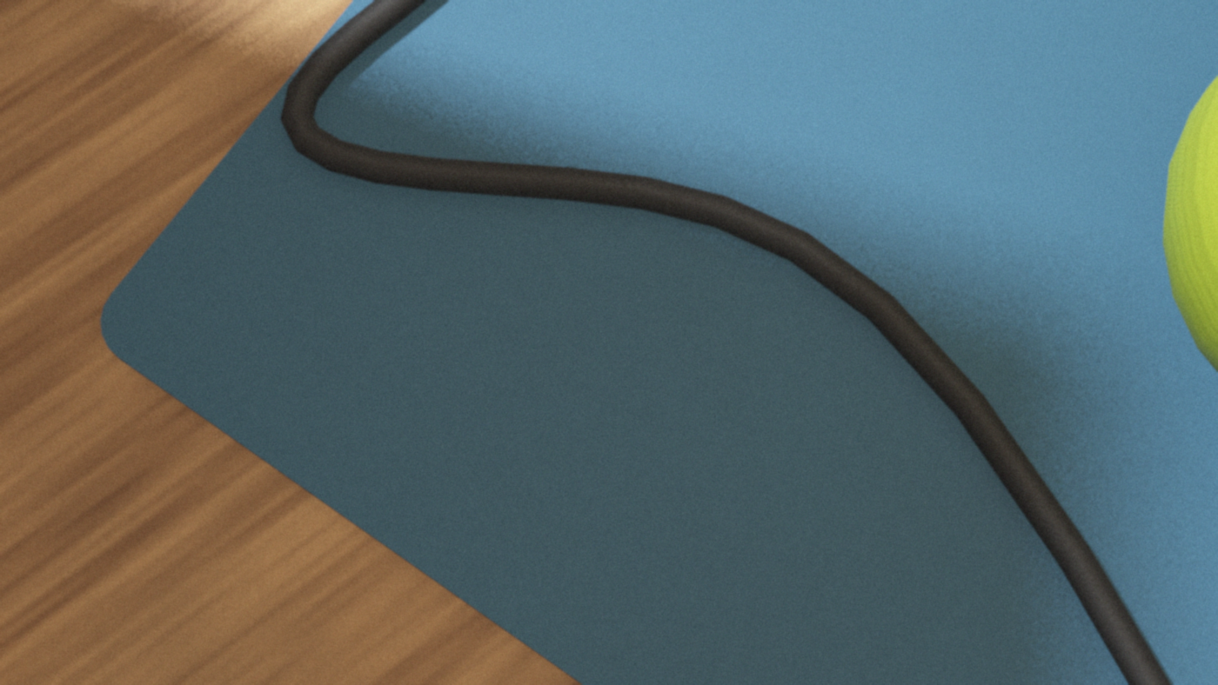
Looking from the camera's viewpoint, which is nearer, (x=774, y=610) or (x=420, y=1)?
(x=774, y=610)

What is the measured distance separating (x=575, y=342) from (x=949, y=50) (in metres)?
0.09

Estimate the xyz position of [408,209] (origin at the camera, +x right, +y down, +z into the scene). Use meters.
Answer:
(-0.037, -0.025, 0.366)

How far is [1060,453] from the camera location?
0.35 meters

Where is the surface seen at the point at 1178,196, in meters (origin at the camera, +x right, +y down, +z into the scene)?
(0.093, -0.024, 0.324)

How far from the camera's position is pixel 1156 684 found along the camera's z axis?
33.4cm

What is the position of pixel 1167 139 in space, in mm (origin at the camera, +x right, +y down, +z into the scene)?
(104, -38, 372)

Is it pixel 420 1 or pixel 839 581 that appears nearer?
pixel 839 581

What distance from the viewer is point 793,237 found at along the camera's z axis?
1.175 ft

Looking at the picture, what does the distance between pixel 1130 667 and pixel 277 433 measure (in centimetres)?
15.2

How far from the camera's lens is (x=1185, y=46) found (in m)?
0.38

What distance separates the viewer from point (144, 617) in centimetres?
34.3

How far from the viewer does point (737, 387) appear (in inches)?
14.01

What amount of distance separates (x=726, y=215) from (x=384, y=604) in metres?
0.09

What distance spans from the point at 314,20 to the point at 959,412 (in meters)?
0.14

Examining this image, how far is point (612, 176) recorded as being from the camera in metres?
0.36

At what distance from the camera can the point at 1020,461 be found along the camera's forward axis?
34.6cm

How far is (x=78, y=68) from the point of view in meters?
0.38

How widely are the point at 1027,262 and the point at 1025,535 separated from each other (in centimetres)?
5.1

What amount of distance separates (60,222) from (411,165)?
0.07 m
